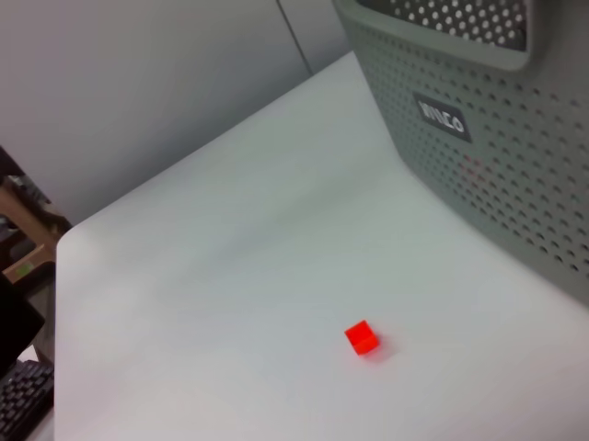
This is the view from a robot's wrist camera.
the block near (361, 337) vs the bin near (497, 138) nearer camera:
the bin
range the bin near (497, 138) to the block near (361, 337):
14.4 centimeters
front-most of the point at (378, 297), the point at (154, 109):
the point at (378, 297)
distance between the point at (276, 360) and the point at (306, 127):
31.8 centimeters
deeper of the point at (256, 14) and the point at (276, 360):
the point at (256, 14)
